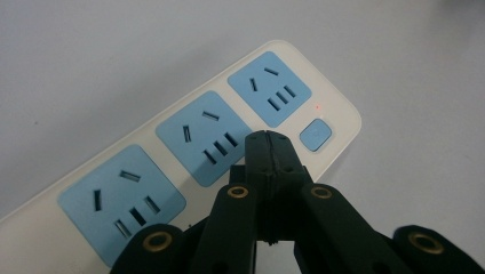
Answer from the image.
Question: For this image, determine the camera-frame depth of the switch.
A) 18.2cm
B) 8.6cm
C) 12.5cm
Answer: C

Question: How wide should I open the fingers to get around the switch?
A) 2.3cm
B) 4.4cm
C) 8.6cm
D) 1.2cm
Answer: D

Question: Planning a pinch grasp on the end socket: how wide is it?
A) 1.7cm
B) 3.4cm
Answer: B

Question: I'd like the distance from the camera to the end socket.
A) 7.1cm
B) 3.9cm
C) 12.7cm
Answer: C

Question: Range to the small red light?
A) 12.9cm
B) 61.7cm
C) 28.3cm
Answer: A

